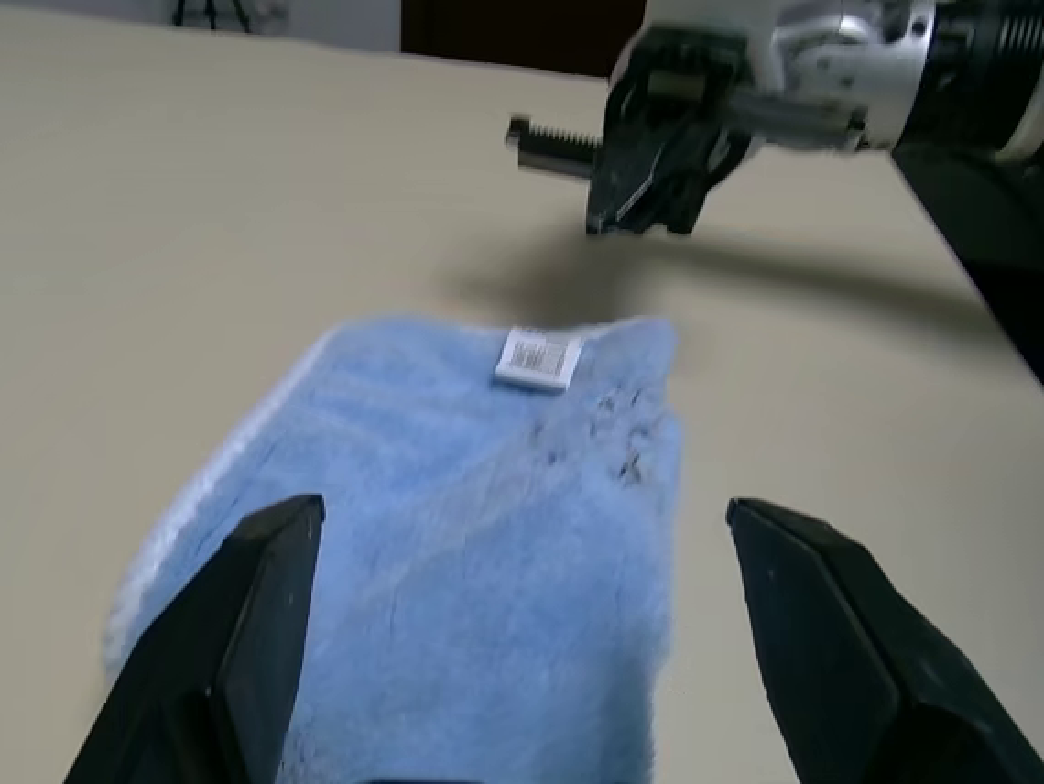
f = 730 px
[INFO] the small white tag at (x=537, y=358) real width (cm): 2.8
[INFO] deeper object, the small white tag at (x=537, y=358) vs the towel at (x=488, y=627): small white tag
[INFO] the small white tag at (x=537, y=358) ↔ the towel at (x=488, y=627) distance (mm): 117
